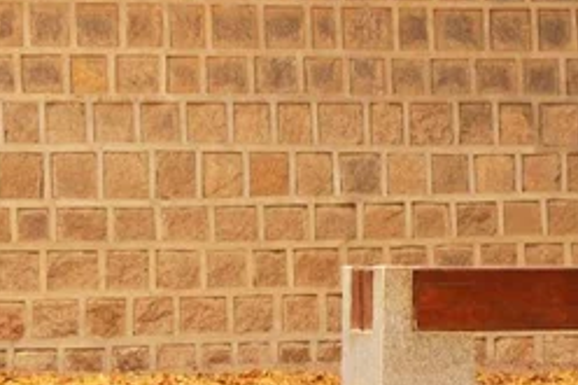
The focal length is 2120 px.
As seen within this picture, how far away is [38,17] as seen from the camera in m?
9.21

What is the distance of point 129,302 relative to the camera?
928 cm

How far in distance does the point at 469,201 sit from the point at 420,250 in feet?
1.06

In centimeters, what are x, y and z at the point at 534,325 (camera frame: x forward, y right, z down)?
(762, 88, 48)

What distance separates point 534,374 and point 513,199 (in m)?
0.81

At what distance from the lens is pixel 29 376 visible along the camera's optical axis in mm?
9015

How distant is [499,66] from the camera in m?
9.78

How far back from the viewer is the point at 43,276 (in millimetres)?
9175

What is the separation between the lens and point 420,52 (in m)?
9.67

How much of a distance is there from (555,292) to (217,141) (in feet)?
7.27

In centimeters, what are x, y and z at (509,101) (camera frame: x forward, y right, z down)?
(978, 102, -42)

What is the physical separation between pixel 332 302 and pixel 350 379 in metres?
1.43

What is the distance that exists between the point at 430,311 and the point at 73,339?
2.19 metres

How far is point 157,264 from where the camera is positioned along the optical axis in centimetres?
932

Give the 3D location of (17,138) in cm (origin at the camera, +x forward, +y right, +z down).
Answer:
(915, -116, -23)

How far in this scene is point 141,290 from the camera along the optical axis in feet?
30.5

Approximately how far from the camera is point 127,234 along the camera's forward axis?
928cm

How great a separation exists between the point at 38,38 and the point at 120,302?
120cm
